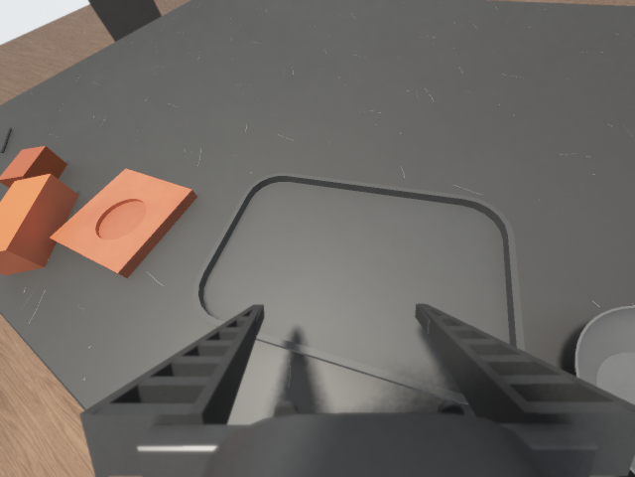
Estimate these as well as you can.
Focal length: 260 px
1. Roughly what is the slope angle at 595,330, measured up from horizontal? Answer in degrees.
49
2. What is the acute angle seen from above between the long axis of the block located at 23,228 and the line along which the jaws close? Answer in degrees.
81
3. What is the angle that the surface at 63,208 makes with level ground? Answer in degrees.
90
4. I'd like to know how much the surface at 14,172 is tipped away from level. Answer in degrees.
1
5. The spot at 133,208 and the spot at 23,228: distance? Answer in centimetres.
7.9
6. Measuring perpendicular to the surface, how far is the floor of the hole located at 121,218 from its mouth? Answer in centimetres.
0.4
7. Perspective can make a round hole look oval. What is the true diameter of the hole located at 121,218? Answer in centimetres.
4.5
